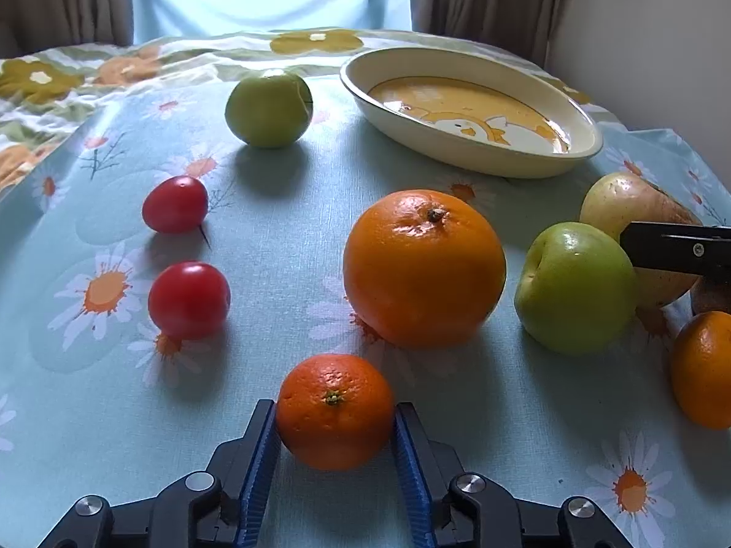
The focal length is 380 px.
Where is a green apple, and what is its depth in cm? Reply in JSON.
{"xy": [576, 293], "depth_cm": 11.4}
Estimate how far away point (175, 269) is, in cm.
13.5
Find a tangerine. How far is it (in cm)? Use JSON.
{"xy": [422, 259], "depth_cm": 11.3}
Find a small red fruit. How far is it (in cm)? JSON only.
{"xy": [177, 204], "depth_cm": 16.8}
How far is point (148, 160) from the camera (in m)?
0.227
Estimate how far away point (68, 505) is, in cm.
10.2
